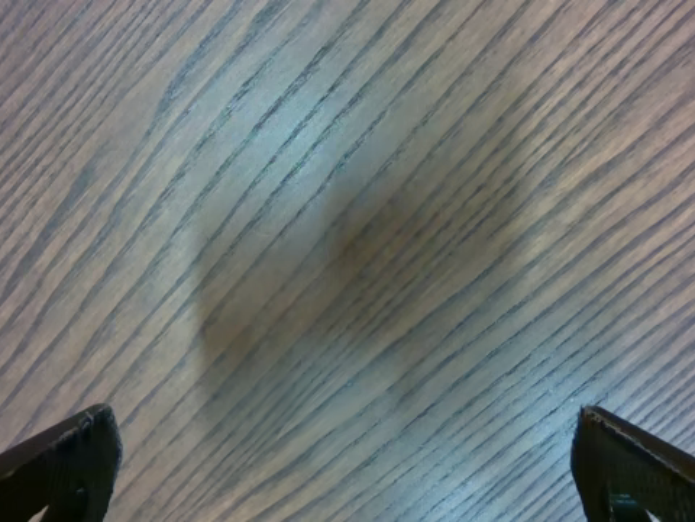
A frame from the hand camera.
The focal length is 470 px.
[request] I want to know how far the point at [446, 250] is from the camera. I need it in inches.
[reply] 6.6 inches.
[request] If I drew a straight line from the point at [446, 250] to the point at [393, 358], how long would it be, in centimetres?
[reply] 4.5 centimetres.
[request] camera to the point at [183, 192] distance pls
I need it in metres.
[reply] 0.168 metres.
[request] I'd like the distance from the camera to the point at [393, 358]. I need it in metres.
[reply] 0.175 metres.
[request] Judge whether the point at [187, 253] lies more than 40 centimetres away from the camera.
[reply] No.
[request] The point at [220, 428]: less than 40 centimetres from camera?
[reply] Yes.
